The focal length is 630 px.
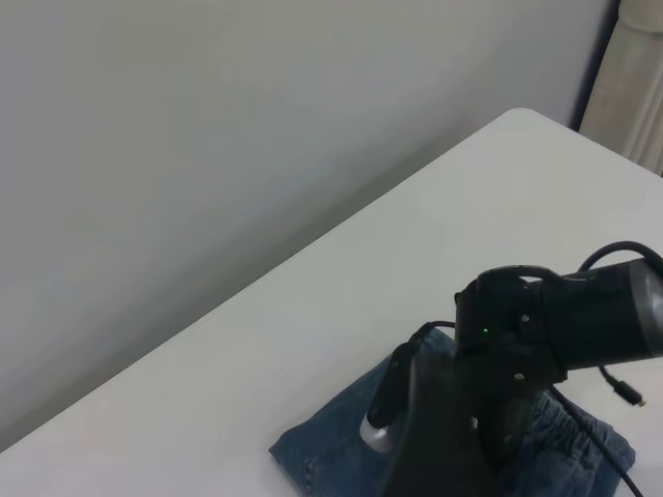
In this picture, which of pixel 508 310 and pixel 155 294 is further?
pixel 155 294

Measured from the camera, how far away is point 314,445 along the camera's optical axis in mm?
592

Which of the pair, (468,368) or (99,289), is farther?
(99,289)

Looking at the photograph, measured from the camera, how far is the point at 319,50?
0.729m

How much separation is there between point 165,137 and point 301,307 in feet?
0.837

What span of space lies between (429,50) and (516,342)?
59.3 centimetres

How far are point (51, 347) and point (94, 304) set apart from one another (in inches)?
2.58

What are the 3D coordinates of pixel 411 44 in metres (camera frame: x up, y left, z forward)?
(0.281, -0.097, 0.843)

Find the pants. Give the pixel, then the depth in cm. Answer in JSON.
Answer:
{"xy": [322, 462], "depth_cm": 58.3}

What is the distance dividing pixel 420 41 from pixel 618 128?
68.7 cm

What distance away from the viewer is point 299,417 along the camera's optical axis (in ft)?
2.202

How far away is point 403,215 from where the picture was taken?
85.9 centimetres

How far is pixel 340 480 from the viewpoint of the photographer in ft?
1.874

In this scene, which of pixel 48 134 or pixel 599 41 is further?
pixel 599 41

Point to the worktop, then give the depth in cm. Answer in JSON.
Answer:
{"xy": [414, 260], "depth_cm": 80.7}

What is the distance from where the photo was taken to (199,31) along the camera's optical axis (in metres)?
0.601

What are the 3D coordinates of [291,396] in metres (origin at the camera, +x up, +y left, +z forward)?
(-0.152, 0.051, 0.688)

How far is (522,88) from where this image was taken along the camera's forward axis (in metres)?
1.148

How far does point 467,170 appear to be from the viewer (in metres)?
0.912
